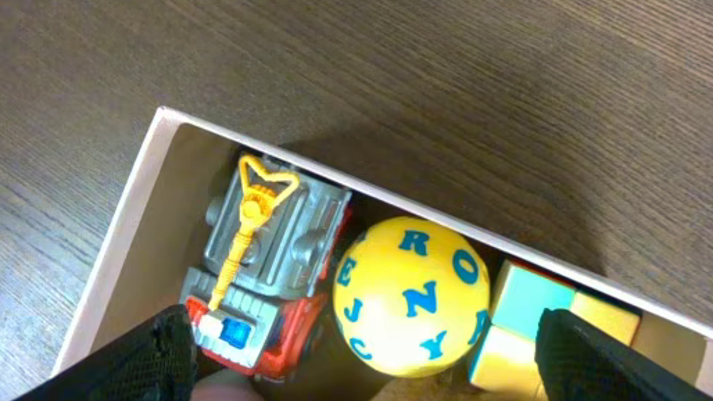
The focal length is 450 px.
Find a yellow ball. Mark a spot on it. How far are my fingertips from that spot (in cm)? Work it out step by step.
Where the fingertips would meet: pixel (369, 330), depth ≈ 9.5 cm
Yellow ball: pixel (409, 296), depth ≈ 16.6 cm
Ahead = object depth − fingertip depth = 16.6 − 9.5 = 7.1 cm
Right of the fingertips ≈ 1.5 cm
Down from the fingertips ≈ 1.4 cm
Straight-line distance = √(ahead² + right² + down²) = √(7.1² + 1.5² + 1.4²) = 7.4 cm
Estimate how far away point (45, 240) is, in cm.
27.0
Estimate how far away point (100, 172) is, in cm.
26.8
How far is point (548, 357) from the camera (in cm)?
9.0
